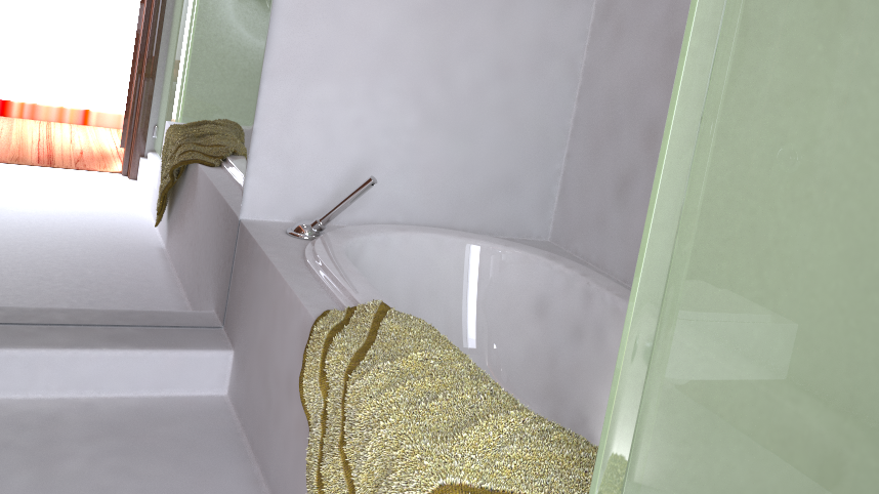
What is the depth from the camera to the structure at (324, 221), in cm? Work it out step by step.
Edges: (291, 236), (376, 180)
True size across the line of sight ≈ 28.7 cm
Size in pixels = √((376 − 291)² + (236 − 180)²) = 102 px
Focal length ≈ 910 px
Depth = focal length × true size / size in pixels = 910 × 28.7 / 102 = 256.0 cm
